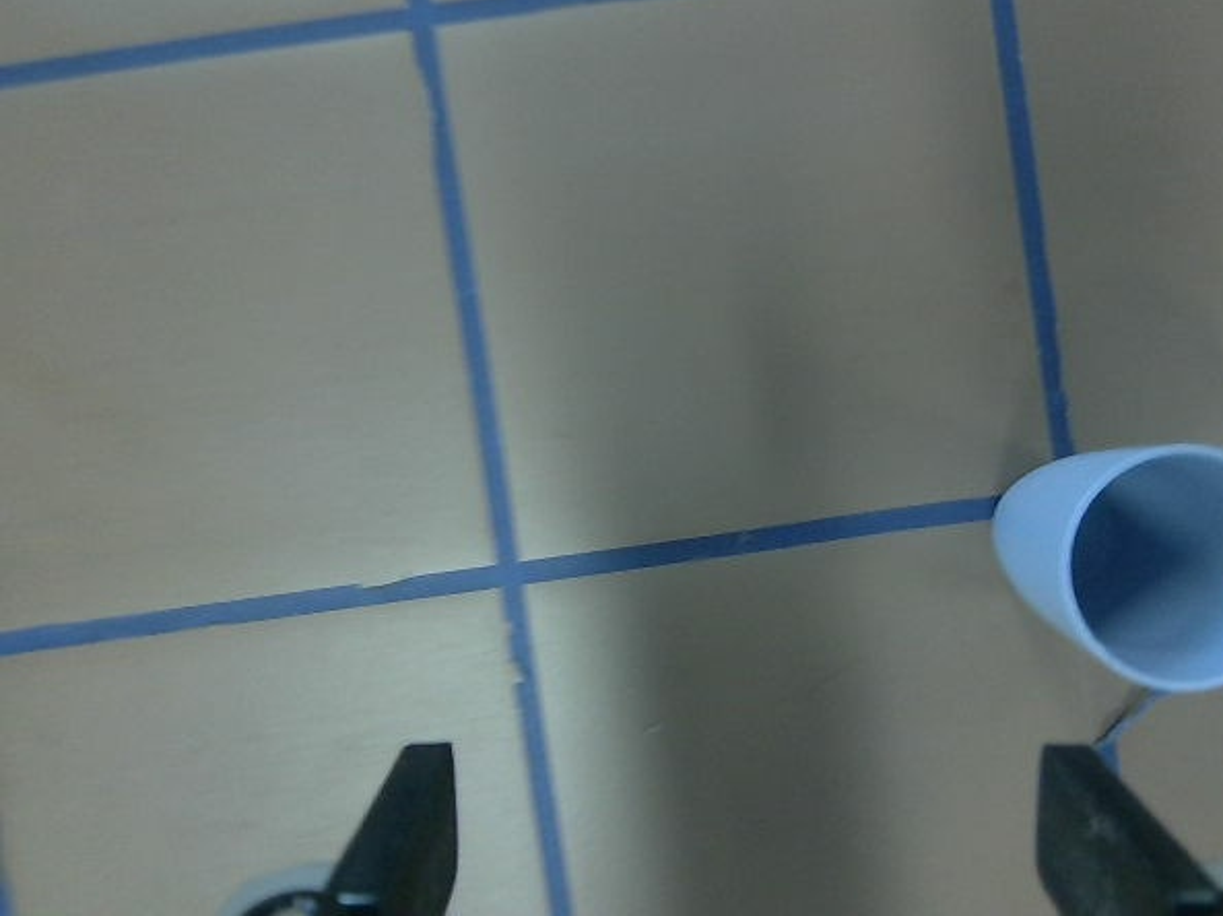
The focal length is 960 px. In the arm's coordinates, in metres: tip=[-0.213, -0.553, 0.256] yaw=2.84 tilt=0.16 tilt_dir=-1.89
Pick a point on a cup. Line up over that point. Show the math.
Cup: pixel (1162, 555)
Where the gripper would land: (699, 586)
Offset right in the picture ≈ 0.185 m
Offset up in the picture ≈ 0.011 m
Picture right, in the arm's axes = (cos(yaw), sin(yaw)) = (cos(2.84), sin(2.84)) = (-0.955, 0.297)
Picture up, in the arm's axes = (-sin(yaw), cos(yaw)) = (-0.297, -0.955)
Move = offset right * picture right + offset up * picture up = 0.185 * (-0.955, 0.297) + 0.011 * (-0.297, -0.955) = (-0.180, 0.044) m
Goal = tip + move = (-0.213, -0.553) + (-0.180, 0.044) = (-0.393, -0.509) m
Length of the move = sqrt((-0.180)^2 + 0.044^2) = 0.185 m
Lined up before moving (within 0.02 m)? 0.185 >= 0.02, so no
